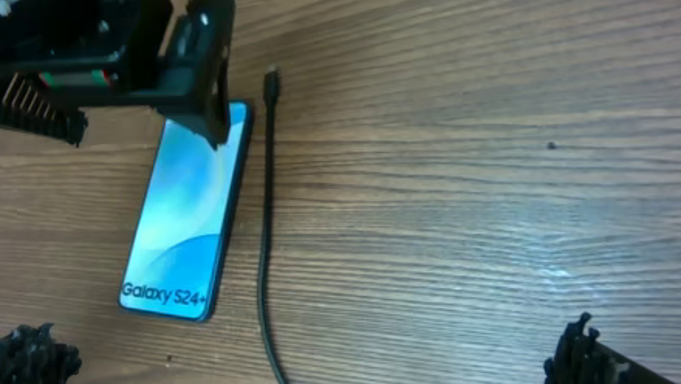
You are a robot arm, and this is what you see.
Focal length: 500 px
Along the tool axis, the phone located at (171, 277) sits beyond the tool tip by 20.5 cm.
The TCP must translate sideways to align with the phone located at (171, 277), by 9.5 cm left.
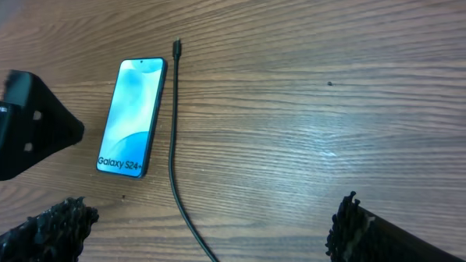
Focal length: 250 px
Along the tool axis, the phone located at (132, 118) sits beyond the tool tip by 22.4 cm.
The TCP must translate sideways to align with the phone located at (132, 118), by 10.6 cm left.
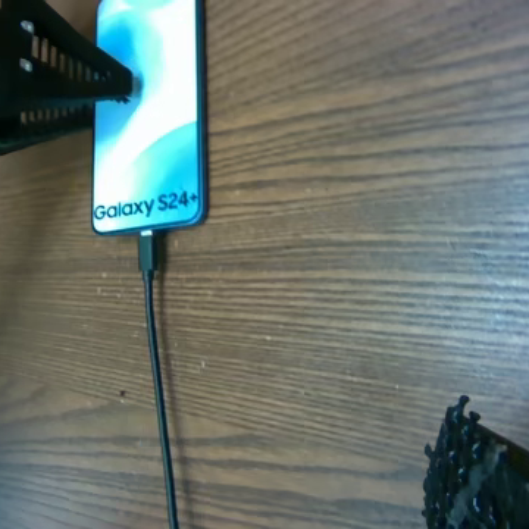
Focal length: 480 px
Along the tool axis, the phone located at (149, 130) sits beyond the tool tip by 22.0 cm.
The TCP must translate sideways to align with the phone located at (149, 130), by 3.5 cm left.
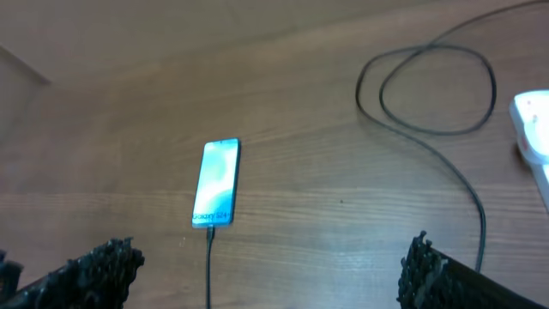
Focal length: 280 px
Along the tool axis, the phone located at (216, 190) sits beyond the tool tip by 33.7 cm.
The TCP must translate sideways to align with the phone located at (216, 190), by 9.8 cm left.
